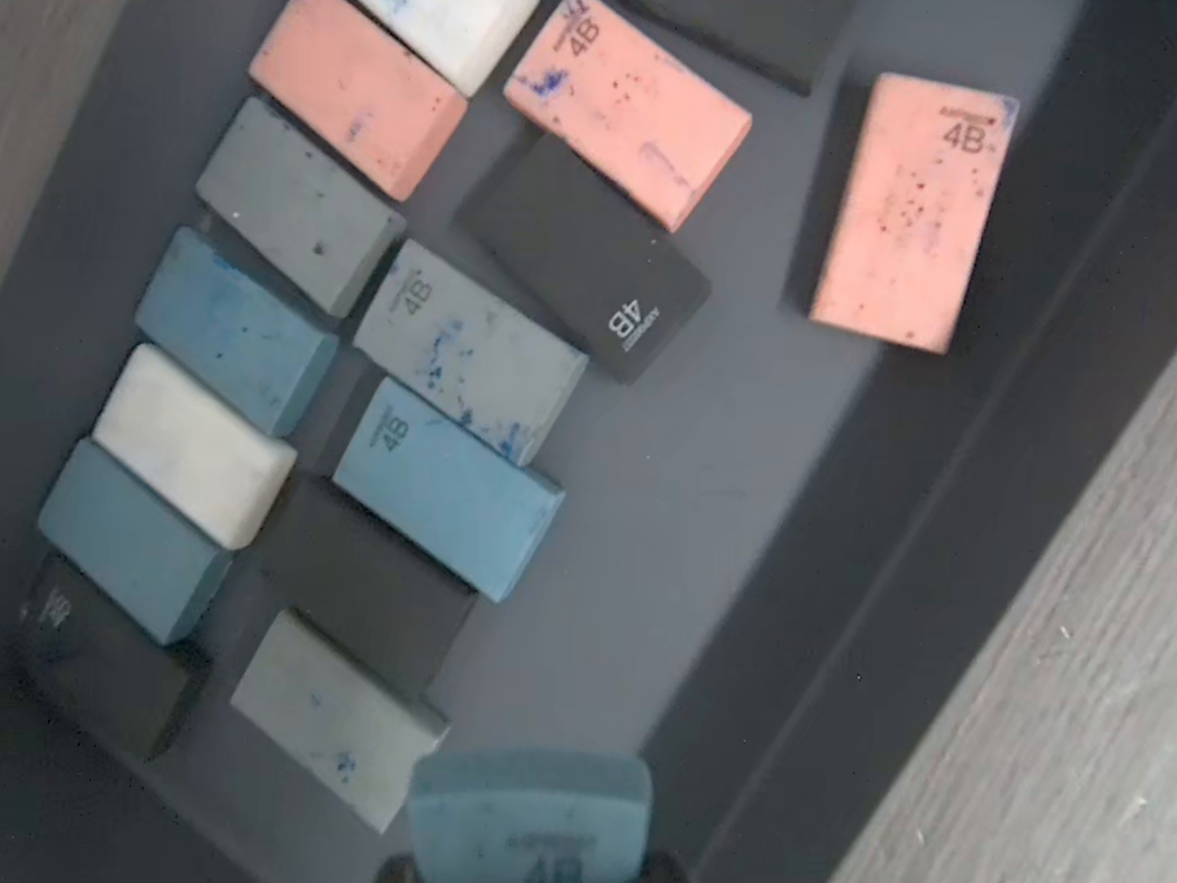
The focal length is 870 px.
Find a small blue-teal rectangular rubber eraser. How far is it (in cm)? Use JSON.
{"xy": [152, 560], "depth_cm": 19.8}
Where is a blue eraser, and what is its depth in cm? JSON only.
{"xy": [248, 344], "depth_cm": 19.1}
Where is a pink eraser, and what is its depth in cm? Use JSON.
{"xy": [653, 129], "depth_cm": 16.9}
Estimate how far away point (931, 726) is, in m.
0.158
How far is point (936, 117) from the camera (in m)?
0.158
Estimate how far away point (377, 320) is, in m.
0.182
